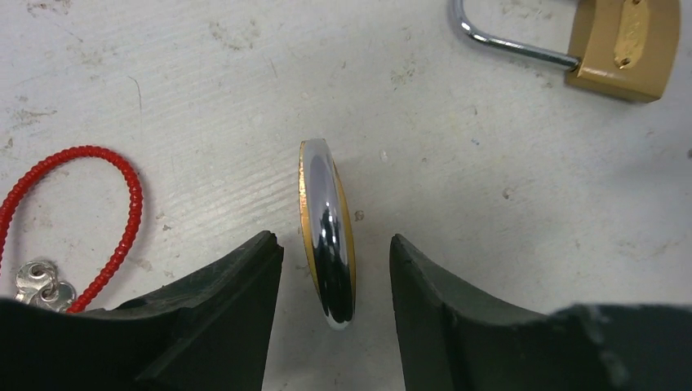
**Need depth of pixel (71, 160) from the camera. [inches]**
Its depth is about 6.7 inches.

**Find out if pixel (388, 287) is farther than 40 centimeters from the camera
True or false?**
False.

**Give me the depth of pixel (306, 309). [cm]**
17.3 centimeters.

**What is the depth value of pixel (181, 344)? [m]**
The camera is 0.063 meters from pixel (181, 344).

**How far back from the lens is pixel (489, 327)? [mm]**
43 millimeters or so.

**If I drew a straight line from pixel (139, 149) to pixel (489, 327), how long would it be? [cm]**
Estimated: 18.1 centimeters.

